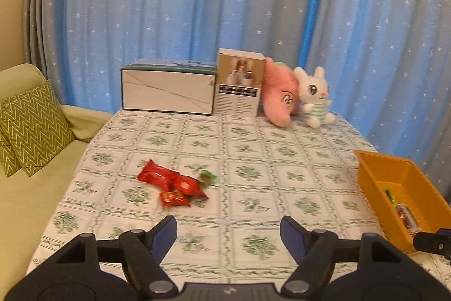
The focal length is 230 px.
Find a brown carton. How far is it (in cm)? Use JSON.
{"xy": [240, 83], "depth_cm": 64.6}
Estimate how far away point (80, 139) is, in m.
1.084
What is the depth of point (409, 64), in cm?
71.2
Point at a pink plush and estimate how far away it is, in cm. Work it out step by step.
Position in the image: (281, 97)
Edge pixels: (261, 90), (298, 96)
Span in the image = sqrt((298 - 261)**2 + (96 - 90)**2) = 37 px
Real span ~ 11.6 cm
Distance = focal length * real span / span in the image = 230 * 11.6 / 37 = 72.1 cm
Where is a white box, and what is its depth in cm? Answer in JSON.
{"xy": [168, 89], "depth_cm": 62.1}
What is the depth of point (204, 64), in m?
0.703
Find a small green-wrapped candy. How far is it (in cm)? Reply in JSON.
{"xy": [207, 176], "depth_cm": 42.6}
